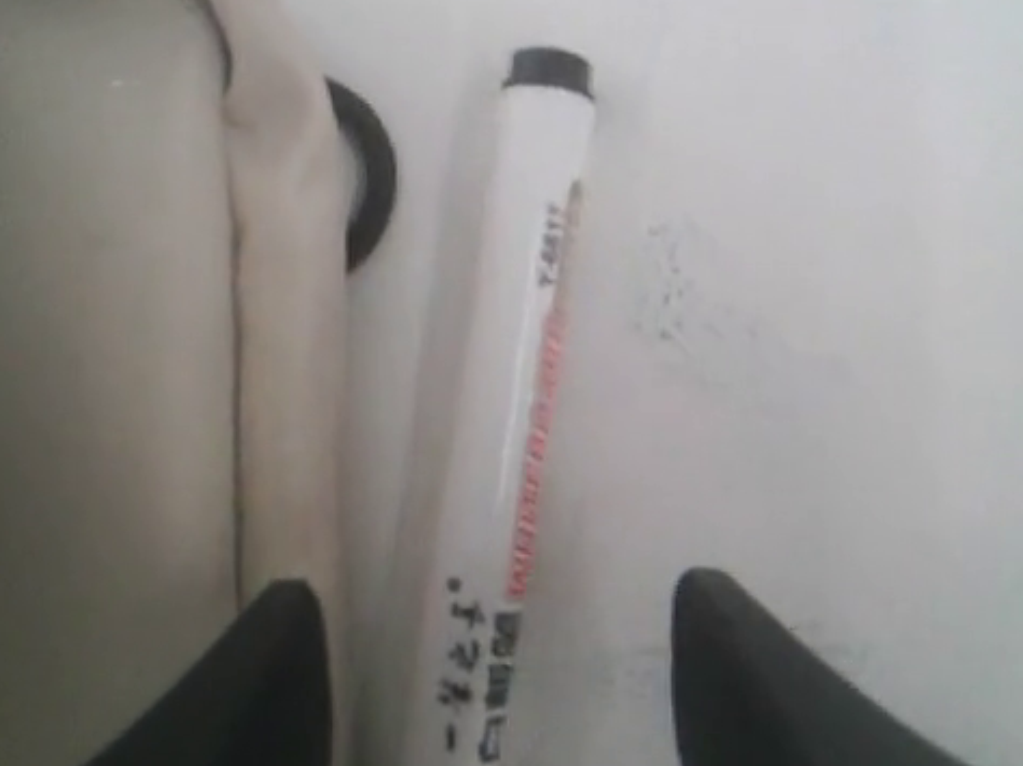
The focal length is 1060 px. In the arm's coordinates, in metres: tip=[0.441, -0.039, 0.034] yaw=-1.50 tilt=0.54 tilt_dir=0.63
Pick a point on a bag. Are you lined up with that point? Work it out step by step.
Bag: pixel (74, 195)
Where the gripper would land: (545, 640)
Gap right in the image ≈ -0.060 m
Gap up in the image ≈ 0.059 m
Image right, in the arm's axes = (cos(yaw), sin(yaw)) = (cos(-1.50), sin(-1.50)) = (0.071, -0.997)
Image up, in the arm's axes = (-sin(yaw), cos(yaw)) = (0.997, 0.071)
Move = gap right × image right + gap up × image up = -0.060 × (0.071, -0.997) + 0.059 × (0.997, 0.071) = (0.055, 0.064) m
New position = tip + move = (0.441, -0.039) + (0.055, 0.064) = (0.496, 0.025) m
Length of the move = √(0.055² + 0.064²) = 0.084 m
Lined up (within 0.02 m)? 0.084 ≥ 0.02, so no
